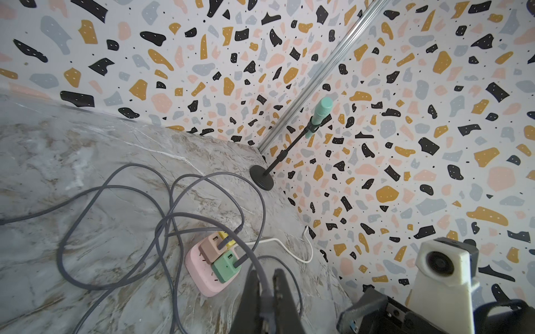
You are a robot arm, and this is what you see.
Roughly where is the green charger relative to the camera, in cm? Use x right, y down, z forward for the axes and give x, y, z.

(-7.4, 16.3, 34.6)

